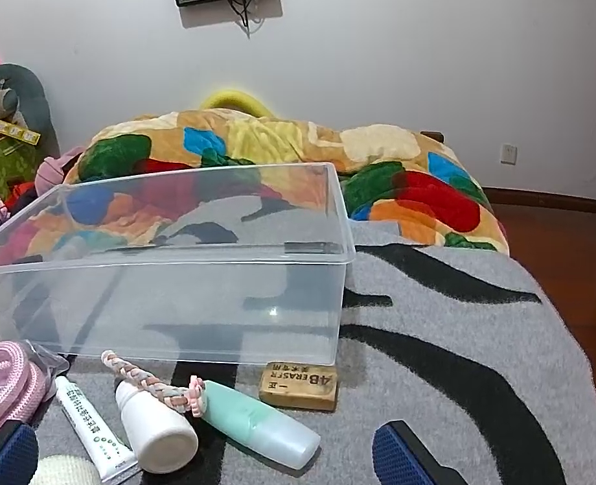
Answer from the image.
- Tell me whether the surface at x=88, y=122 is closer to the camera than the brown eraser block.
- no
- Say the depth of the mint-green bottle.
- Around 16.7 centimetres.
- Where in the image do you see a white bottle, and how far from the camera (in cm)?
- x=156, y=425, 14.9 centimetres
- Locate the multicoloured quilt with one point.
- x=405, y=168
